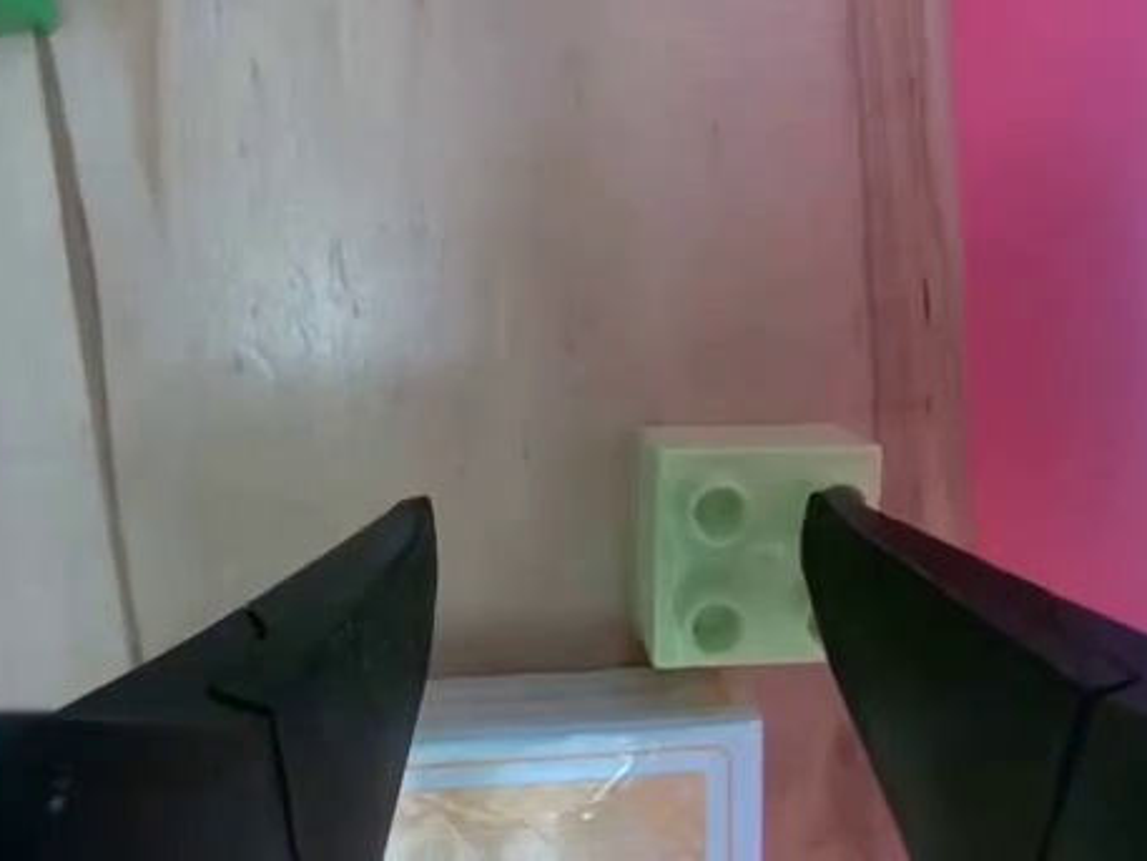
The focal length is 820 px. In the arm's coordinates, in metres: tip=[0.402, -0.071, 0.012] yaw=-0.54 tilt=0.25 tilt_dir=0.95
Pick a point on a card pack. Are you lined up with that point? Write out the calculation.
Card pack: pixel (565, 799)
Spot straight below the gripper: (636, 537)
Gap right in the image ~ -0.010 m
Gap up in the image ~ -0.038 m
Image right, in the arm's axes = (cos(yaw), sin(yaw)) = (cos(-0.54), sin(-0.54)) = (0.858, -0.514)
Image up, in the arm's axes = (-sin(yaw), cos(yaw)) = (0.514, 0.858)
Move = gap right * image right + gap up * image up = -0.010 * (0.858, -0.514) + (-0.038) * (0.514, 0.858) = (-0.028, -0.027) m
New position = tip + move = (0.402, -0.071) + (-0.028, -0.027) = (0.374, -0.098) m
Distance to move = sqrt((-0.028)**2 + (-0.027)**2) = 0.039 m
Lined up (within 0.02 m)? 0.039 >= 0.02, so no
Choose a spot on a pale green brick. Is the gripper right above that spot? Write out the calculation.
Pale green brick: pixel (759, 573)
Spot straight below the gripper: (636, 537)
Gap right in the image ~ 0.017 m
Gap up in the image ~ -0.005 m
Image right, in the arm's axes = (cos(yaw), sin(yaw)) = (cos(-0.54), sin(-0.54)) = (0.858, -0.514)
Image up, in the arm's axes = (-sin(yaw), cos(yaw)) = (0.514, 0.858)
Move = gap right * image right + gap up * image up = 0.017 * (0.858, -0.514) + (-0.005) * (0.514, 0.858) = (0.012, -0.013) m
New position = tip + move = (0.402, -0.071) + (0.012, -0.013) = (0.414, -0.084) m
Distance to move = sqrt(0.012**2 + (-0.013)**2) = 0.018 m
Lined up (within 0.02 m)? 0.018 < 0.02, so yes
